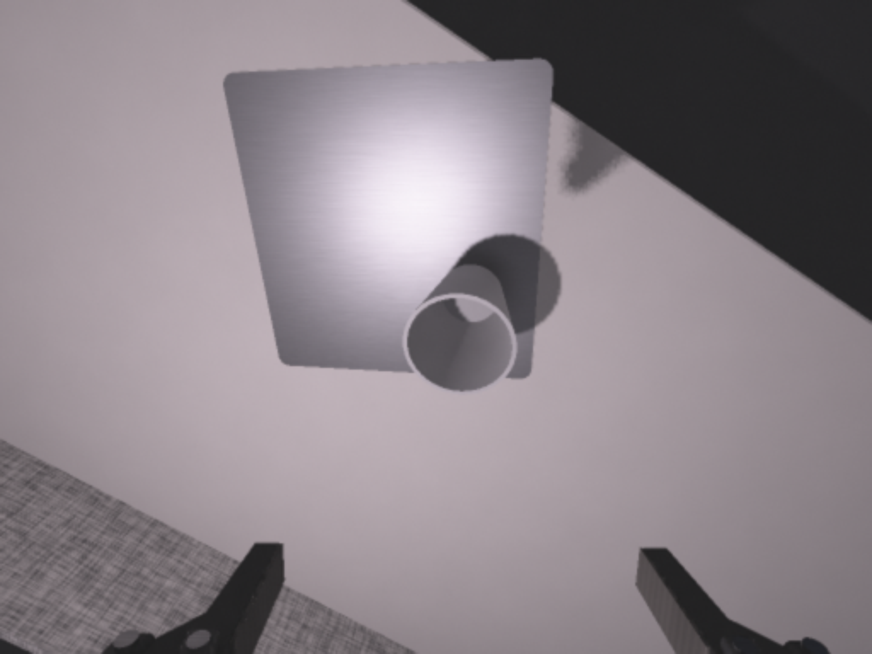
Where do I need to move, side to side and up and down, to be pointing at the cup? Lining the jaws up with the cup requires a translation of 17 mm to the right and 13 mm up.
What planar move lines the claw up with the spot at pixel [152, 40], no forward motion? In the plane perpendicular to the gripper's axis, the tool must move to align with the spot at pixel [152, 40] by 224 mm to the left and 244 mm up.
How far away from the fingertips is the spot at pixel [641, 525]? The gap from the gripper tips to the spot at pixel [641, 525] is around 439 mm.
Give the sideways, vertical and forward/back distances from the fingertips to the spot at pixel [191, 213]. My fingers reach the spot at pixel [191, 213] once I move 225 mm to the left, 116 mm up and 305 mm forward.
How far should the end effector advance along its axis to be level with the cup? Moving straight along its axis, the tool tip reaches the level of the cup after 266 mm.
